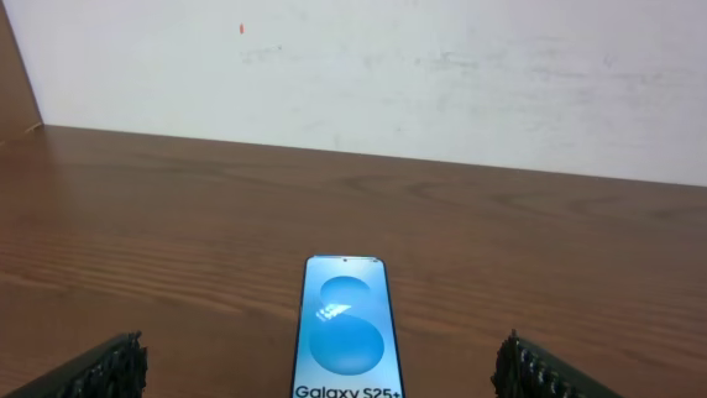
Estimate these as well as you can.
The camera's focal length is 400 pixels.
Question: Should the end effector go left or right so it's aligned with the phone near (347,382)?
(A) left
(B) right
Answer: B

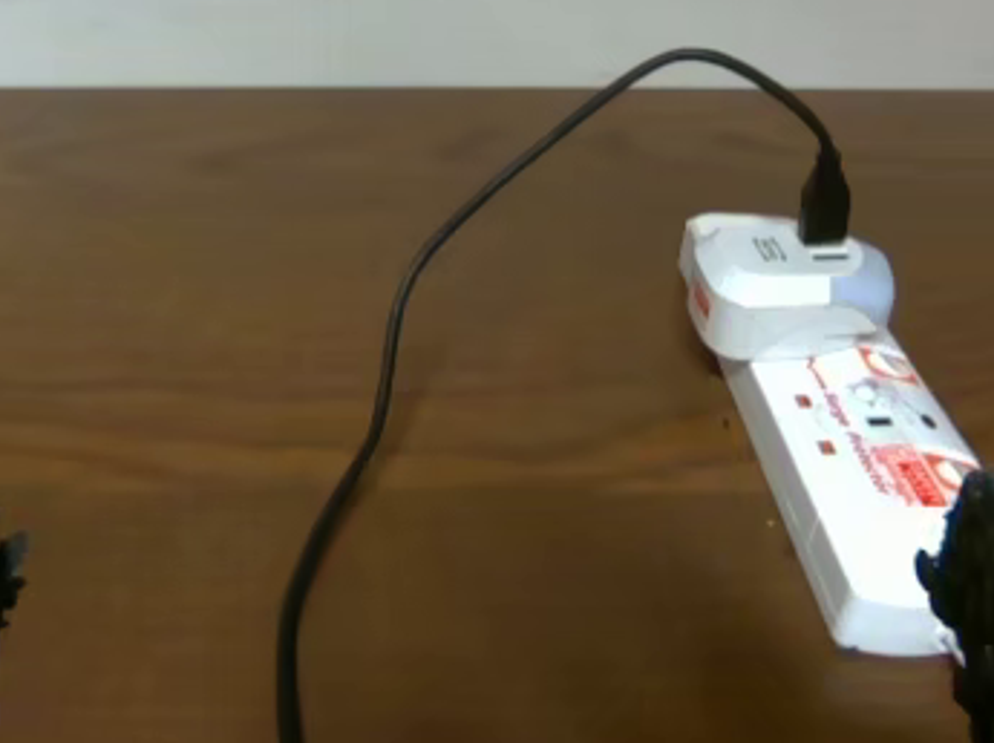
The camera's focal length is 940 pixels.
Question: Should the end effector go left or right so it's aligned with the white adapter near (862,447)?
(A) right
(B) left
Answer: A

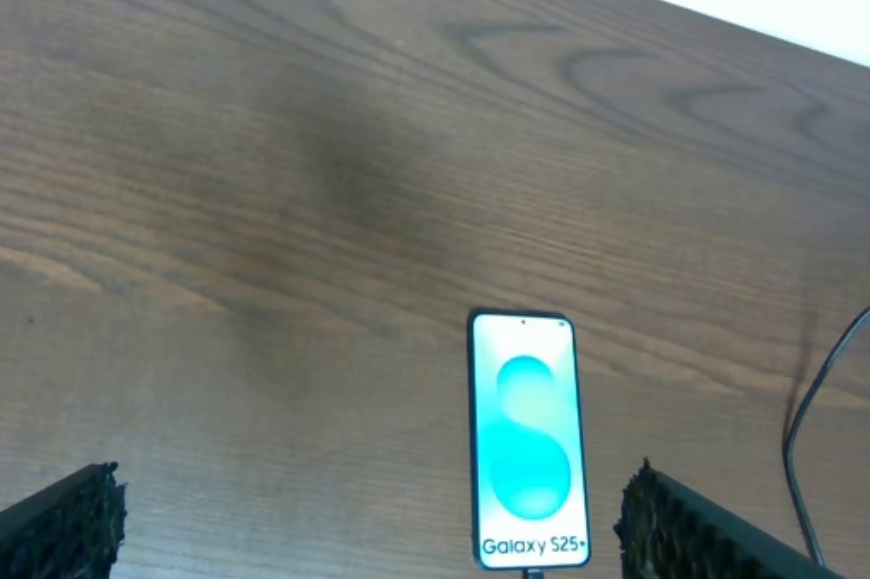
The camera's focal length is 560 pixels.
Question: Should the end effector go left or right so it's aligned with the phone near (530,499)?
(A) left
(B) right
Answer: B

